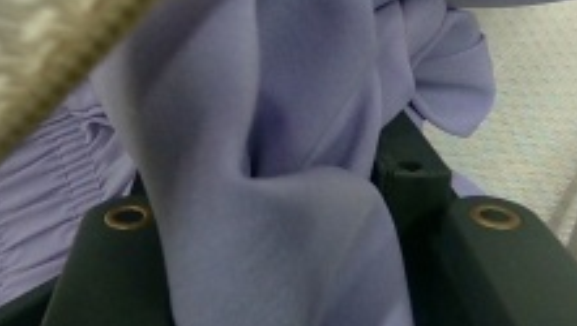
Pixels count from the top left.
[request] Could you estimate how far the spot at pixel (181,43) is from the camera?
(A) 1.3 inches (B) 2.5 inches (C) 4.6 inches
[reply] B
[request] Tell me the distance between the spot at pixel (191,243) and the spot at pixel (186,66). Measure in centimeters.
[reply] 2.0 centimeters
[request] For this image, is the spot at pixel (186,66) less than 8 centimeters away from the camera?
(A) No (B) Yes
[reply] B
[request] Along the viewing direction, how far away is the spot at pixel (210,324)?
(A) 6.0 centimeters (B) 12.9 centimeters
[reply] A
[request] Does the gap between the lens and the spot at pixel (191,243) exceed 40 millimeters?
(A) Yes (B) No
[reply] A
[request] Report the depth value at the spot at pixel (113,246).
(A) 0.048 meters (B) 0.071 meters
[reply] B
